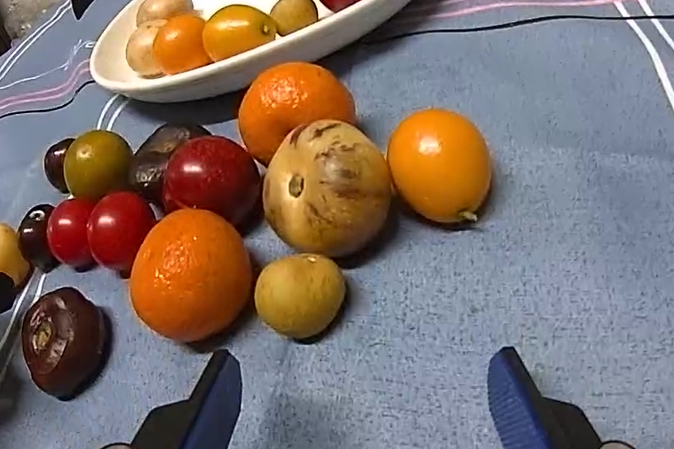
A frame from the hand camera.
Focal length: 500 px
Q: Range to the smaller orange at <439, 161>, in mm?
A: about 152 mm
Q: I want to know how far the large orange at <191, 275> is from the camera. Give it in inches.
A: about 5.8 in
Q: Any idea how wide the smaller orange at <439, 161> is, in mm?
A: about 33 mm
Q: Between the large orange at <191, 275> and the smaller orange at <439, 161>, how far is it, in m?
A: about 0.084 m
